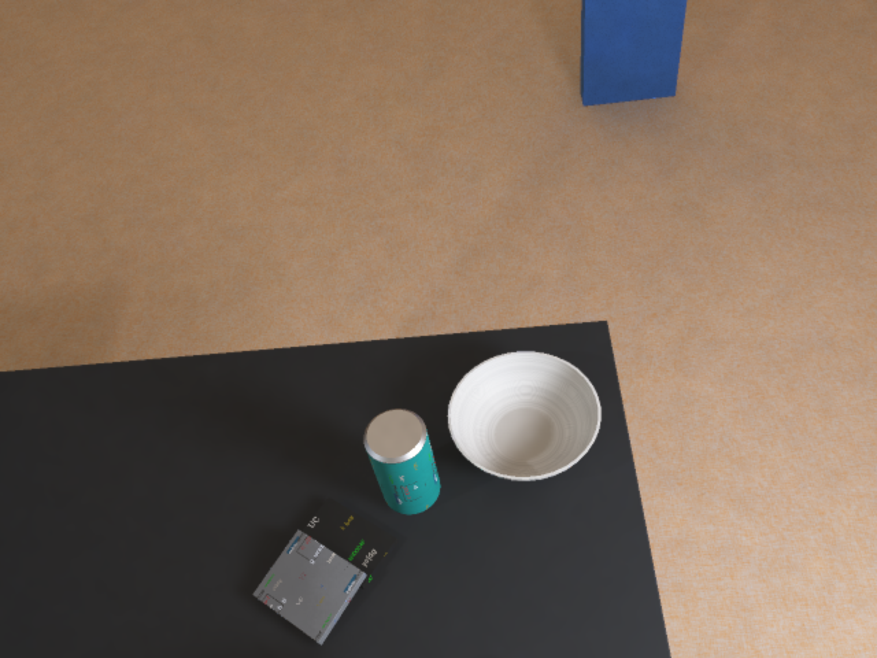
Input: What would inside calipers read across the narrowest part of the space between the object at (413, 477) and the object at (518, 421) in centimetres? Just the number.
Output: 2.9
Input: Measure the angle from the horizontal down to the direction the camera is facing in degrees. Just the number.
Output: 50
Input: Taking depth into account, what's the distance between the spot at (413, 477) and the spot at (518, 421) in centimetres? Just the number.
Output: 17.6
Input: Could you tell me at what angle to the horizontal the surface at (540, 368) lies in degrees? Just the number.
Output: 60
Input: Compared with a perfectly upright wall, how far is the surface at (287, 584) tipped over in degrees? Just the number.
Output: 81
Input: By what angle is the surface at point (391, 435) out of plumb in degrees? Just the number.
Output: 90
